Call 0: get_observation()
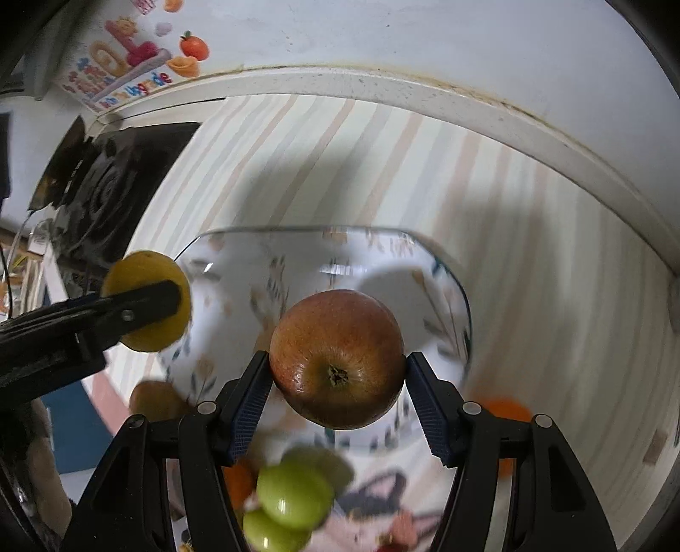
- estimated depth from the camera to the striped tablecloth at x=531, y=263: 182mm
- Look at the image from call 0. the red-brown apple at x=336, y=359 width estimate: 55mm
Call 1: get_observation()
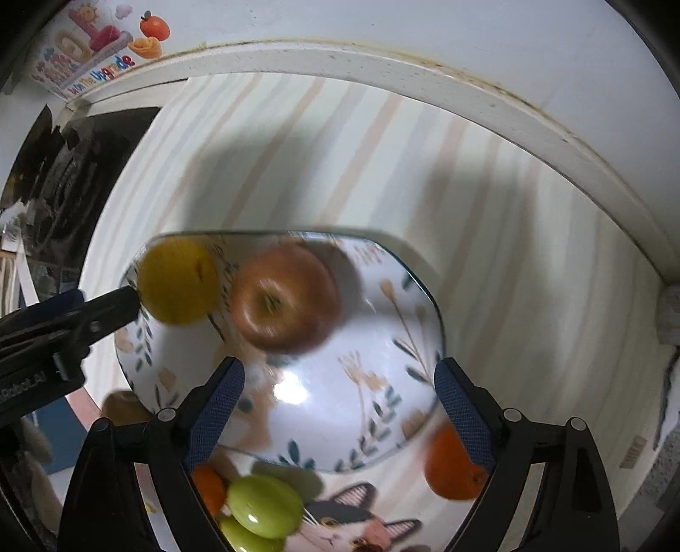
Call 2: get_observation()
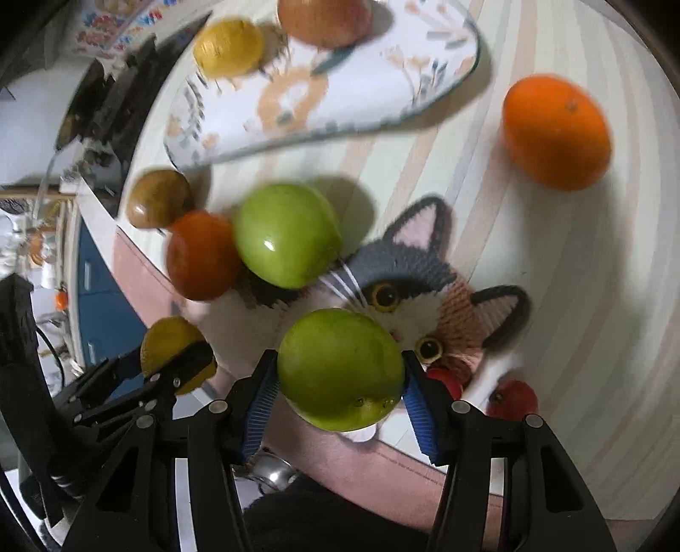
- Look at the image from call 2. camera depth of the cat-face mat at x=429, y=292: 138mm
